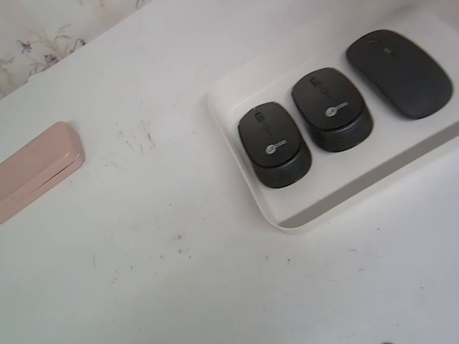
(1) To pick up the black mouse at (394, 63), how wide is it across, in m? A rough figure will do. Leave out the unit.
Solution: 0.06
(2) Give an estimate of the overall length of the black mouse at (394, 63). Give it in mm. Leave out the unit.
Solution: 106
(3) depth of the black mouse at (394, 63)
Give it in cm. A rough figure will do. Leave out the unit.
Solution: 32
